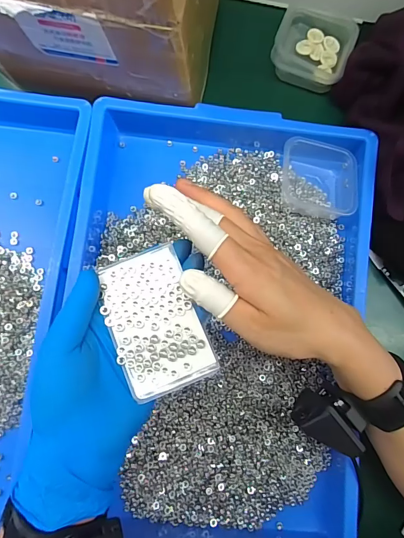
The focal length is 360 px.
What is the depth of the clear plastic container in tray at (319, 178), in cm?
38.3
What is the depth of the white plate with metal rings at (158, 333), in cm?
24.5
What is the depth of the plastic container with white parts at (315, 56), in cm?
40.9
